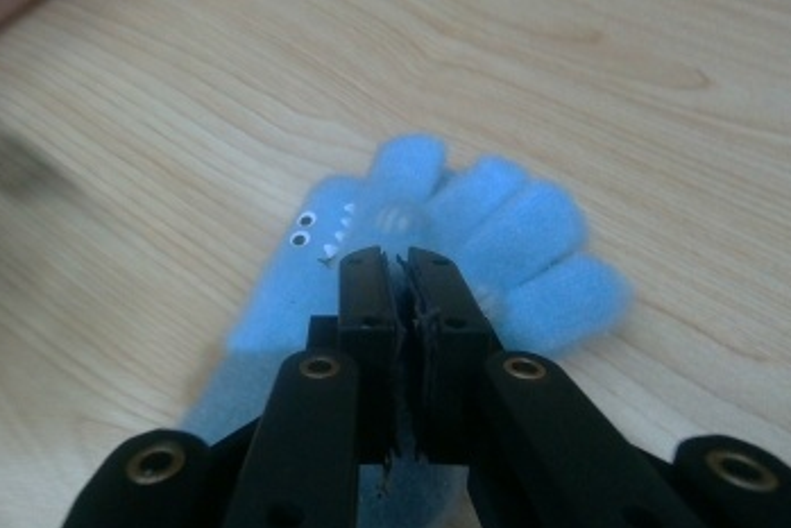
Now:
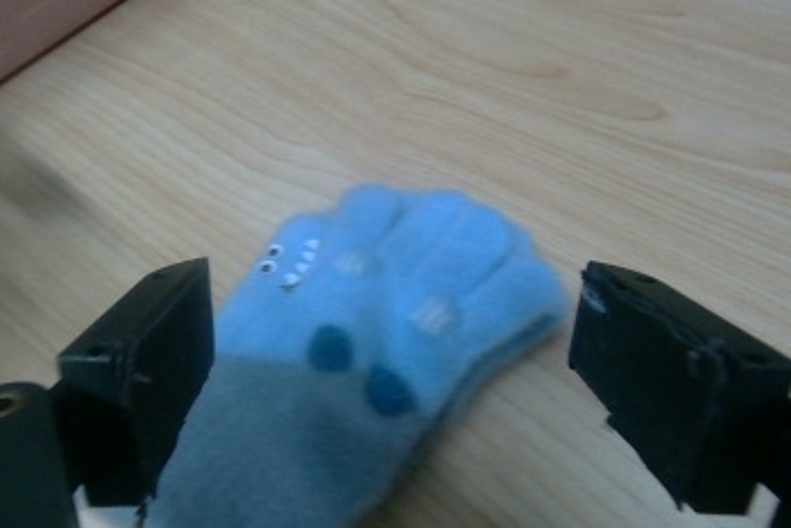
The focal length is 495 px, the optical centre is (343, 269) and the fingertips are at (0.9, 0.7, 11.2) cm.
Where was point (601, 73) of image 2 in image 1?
[640, 38]
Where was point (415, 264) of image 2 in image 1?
[469, 236]
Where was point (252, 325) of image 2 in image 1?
[289, 309]
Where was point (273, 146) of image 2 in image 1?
[290, 119]
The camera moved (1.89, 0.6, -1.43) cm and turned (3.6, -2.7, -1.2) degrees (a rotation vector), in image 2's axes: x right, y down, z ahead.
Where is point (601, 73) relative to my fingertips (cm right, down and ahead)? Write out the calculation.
Same point in image 1: (640, 38)
Lens distortion: small
Without the rotation = (640, 38) rotated by (-3.6, 2.7, 1.2) degrees = (669, 75)
Shift in x = 669 − 601 = 68 px
Pixels from centre = 669 − 343 = 326 px
Depth = (focal length × move right − pixels from centre × move ahead) / shift = (495 × 1.89 − 326 × (-1.43)) / 68 = (935.55 − (-466.18)) / 68 = 1401.73 / 68 = 20.6 cm
Right of the camera ≈ 10.9 cm
Down from the camera ≈ -8.2 cm
Offset = (right, down, depth) − fingertips = (10.9, -8.2, 20.6) − (0.9, 0.7, 11.2) = (10.0, -8.9, 9.4) cm
Is that point where the fingertips would close? no
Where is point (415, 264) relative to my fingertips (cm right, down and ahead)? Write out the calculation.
Same point in image 1: (469, 236)
Lens distortion: small
Without the rotation = (469, 236) rotated by (-3.6, 2.7, 1.2) degrees = (494, 270)
Shift in x = 494 − 415 = 79 px
Pixels from centre = 494 − 343 = 151 px
Depth = (focal length × move right − pixels from centre × move ahead) / shift = (495 × 1.89 − 151 × (-1.43)) / 79 = (935.55 − (-215.93)) / 79 = 1151.48 / 79 = 14.6 cm
Right of the camera = (x − centre x) × depth / focal length = (415 − 343) × 14.6 / 495 = 2.1 cm
Down from the camera = (y − centre y) × depth / focal length = (264 − 269) × 14.6 / 495 = -0.1 cm
Offset = (right, down, depth) − fingertips = (2.1, -0.1, 14.6) − (0.9, 0.7, 11.2) = (1.2, -0.8, 3.4) cm
Is that point where the fingertips would close? no
